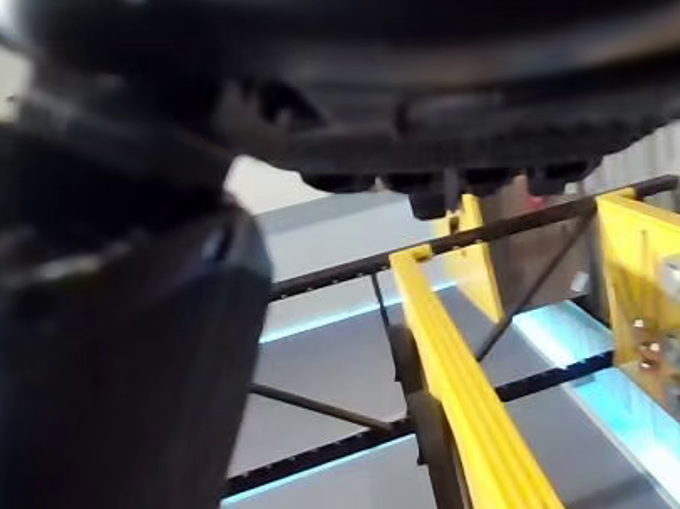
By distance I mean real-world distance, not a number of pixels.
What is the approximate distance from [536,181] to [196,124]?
0.06 metres

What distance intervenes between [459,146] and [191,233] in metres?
0.04

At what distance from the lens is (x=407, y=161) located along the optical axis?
0.07 metres

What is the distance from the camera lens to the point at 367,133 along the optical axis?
64 mm

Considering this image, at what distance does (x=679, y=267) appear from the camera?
902 mm

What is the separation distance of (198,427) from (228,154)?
33mm

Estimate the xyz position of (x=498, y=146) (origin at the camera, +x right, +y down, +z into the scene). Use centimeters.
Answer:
(2.1, -1.4, 6.6)

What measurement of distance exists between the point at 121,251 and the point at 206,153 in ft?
0.06

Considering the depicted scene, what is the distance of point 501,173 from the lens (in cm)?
8.7

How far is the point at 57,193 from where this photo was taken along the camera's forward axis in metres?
0.05

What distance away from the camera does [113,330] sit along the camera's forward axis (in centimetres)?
5.0

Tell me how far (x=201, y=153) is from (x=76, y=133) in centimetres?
1.3

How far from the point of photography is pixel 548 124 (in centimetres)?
6.1

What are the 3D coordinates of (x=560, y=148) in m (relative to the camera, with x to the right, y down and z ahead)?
(0.030, -0.014, 0.067)

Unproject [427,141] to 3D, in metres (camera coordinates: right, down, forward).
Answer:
(0.011, -0.014, 0.065)

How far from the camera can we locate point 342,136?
64 mm

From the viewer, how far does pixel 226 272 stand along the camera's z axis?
62 millimetres
